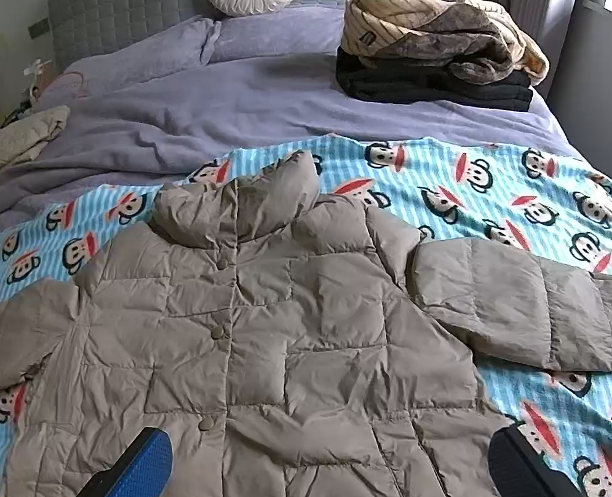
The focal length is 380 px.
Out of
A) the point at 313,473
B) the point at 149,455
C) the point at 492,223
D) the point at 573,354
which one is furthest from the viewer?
the point at 492,223

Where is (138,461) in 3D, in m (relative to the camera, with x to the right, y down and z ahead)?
(-0.046, 0.053, 0.080)

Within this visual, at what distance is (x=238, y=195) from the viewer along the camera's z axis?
0.520m

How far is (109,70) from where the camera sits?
1.259 m

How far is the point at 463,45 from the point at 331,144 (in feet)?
1.432

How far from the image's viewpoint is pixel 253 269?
1.409 ft

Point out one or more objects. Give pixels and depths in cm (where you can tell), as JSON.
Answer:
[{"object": "blue monkey-print blanket", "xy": [584, 225], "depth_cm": 52.7}, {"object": "folded cream garment", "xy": [8, 144]}, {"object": "taupe quilted puffer jacket", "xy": [277, 395], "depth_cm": 33.3}]

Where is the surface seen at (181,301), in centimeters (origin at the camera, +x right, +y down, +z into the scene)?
(-14.4, 5.7, 41.5)

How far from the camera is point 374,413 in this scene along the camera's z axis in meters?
0.314

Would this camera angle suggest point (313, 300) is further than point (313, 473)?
Yes

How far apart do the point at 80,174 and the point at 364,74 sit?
2.179ft

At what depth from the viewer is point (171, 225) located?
1.641 ft

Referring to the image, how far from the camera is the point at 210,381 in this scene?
34.9 centimetres

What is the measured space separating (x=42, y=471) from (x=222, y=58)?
1.319m

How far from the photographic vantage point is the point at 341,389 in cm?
33.1

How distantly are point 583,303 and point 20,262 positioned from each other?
0.903 m

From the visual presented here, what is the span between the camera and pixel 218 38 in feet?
4.196

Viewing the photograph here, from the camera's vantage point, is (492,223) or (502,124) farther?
(502,124)
